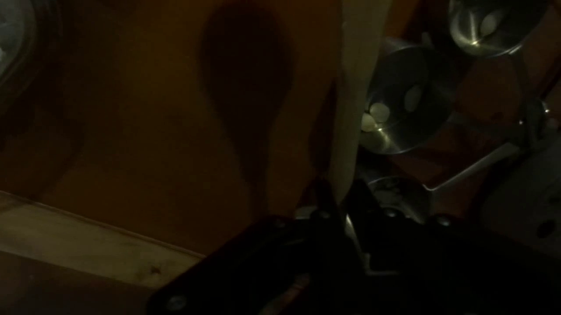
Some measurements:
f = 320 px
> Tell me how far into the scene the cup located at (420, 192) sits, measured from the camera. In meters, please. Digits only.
0.227
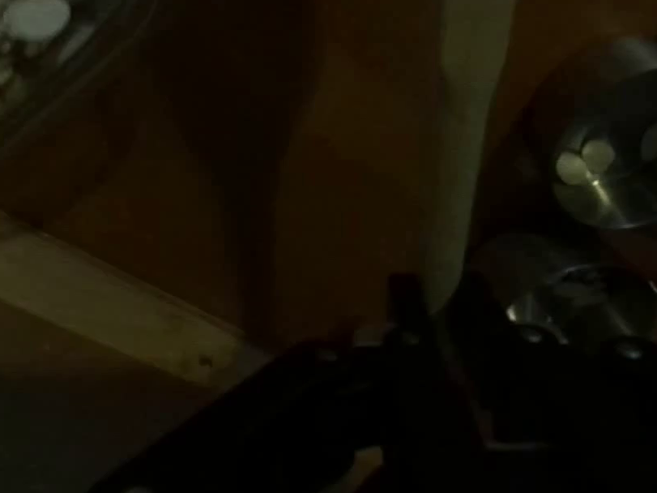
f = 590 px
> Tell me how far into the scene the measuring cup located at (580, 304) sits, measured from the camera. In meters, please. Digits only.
0.287
